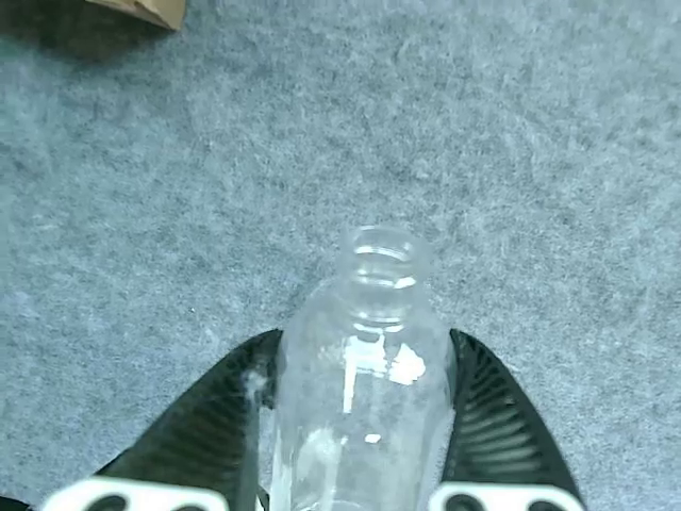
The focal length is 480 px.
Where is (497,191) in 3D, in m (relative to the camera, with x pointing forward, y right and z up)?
(0.219, 0.066, 0.030)

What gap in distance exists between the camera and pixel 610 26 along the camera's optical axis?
20.3cm

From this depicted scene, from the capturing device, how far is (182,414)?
91 mm

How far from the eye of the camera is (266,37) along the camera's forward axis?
0.196 m

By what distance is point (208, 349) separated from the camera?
0.755 feet

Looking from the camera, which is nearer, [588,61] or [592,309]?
[588,61]

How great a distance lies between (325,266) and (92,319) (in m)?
0.110

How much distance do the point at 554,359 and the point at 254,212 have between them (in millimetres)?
165

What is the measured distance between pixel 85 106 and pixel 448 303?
181 mm

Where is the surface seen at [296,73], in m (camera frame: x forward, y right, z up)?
(0.200, -0.024, 0.076)

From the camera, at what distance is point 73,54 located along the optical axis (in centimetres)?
19.3

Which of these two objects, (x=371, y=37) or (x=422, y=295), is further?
(x=422, y=295)

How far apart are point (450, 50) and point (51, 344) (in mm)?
223

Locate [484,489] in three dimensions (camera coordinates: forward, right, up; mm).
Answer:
(77, 21, -37)

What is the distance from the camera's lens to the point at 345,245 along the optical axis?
22.0 centimetres

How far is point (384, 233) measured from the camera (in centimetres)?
22.0

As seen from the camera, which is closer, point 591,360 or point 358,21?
point 358,21

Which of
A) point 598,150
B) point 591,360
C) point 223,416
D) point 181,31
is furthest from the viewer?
point 591,360

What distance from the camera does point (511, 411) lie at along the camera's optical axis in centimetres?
9.5

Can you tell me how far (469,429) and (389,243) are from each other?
0.135 meters

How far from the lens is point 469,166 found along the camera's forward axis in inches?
8.46

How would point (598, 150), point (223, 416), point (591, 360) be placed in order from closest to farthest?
1. point (223, 416)
2. point (598, 150)
3. point (591, 360)
